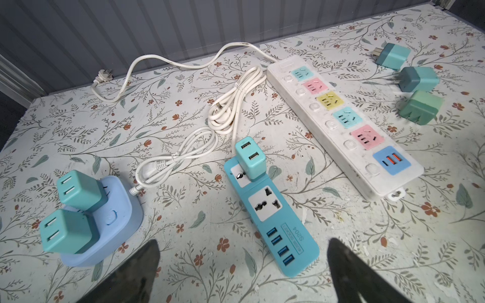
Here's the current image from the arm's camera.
Does the white power strip at (x=341, y=123) fall inside the left half of the frame? no
If the arm adds an item to the right end of the row formed by the white power strip at (x=341, y=123) and the blue socket hub at (x=110, y=222), which one does it go next to, the blue socket hub at (x=110, y=222) or the white power strip at (x=341, y=123)? the white power strip
In which direction, rightward or leftward from the camera, would a sideways sweep of the blue socket hub at (x=110, y=222) bring it into contact with the teal power strip at (x=275, y=218)? rightward
If fog creeps into the image from the bottom edge, which of the blue socket hub at (x=110, y=222) or the white power strip at (x=341, y=123) is swallowed first? the blue socket hub
If the photo were a map with north at the top, would the white power strip at (x=341, y=123) be north of the teal power strip at (x=275, y=218)? yes
